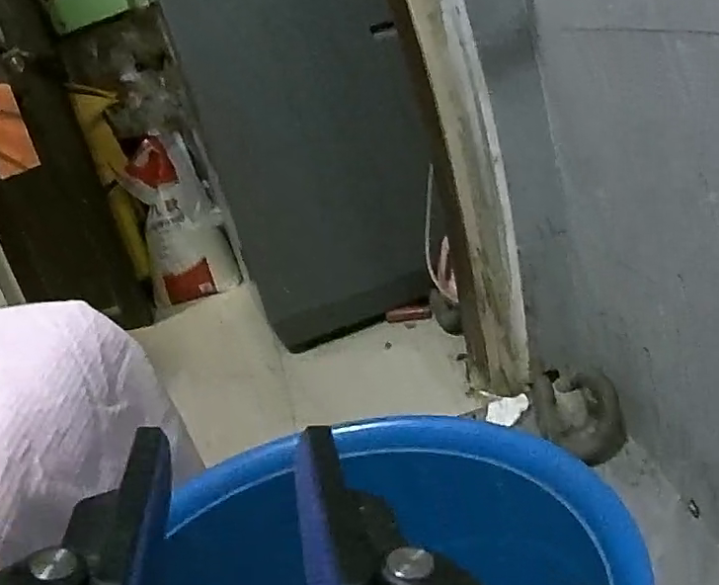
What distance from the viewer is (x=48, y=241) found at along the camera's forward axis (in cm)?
140.6

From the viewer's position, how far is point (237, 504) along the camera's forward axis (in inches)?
13.04

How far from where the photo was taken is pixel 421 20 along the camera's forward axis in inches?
30.03

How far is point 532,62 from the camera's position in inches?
30.24

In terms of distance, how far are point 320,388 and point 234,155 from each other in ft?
1.55

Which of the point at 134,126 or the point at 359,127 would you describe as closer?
the point at 359,127

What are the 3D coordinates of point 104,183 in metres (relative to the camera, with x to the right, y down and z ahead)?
(-0.690, -0.305, 1.538)

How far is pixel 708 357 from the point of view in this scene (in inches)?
23.63

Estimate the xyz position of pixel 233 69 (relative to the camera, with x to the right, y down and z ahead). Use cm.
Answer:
(-21.5, -40.3, 102.7)

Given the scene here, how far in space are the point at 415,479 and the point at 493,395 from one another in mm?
681

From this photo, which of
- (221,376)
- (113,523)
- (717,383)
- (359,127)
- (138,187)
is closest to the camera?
(113,523)

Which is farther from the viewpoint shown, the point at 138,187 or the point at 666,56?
the point at 138,187

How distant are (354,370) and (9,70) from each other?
112.6 cm

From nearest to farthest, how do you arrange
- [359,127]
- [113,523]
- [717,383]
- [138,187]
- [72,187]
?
[113,523] < [717,383] < [359,127] < [72,187] < [138,187]

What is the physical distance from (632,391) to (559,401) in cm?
12.1

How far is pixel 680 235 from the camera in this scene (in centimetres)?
59.8

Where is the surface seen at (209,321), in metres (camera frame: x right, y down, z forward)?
(-0.387, 0.076, 1.542)

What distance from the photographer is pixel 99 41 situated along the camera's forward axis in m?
1.61

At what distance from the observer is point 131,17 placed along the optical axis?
1626 mm

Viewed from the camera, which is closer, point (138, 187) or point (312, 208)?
point (312, 208)

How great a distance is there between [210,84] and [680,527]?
102.7cm

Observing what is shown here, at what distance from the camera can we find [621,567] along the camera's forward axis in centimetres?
21.4

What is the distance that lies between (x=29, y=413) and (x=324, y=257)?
0.96 metres
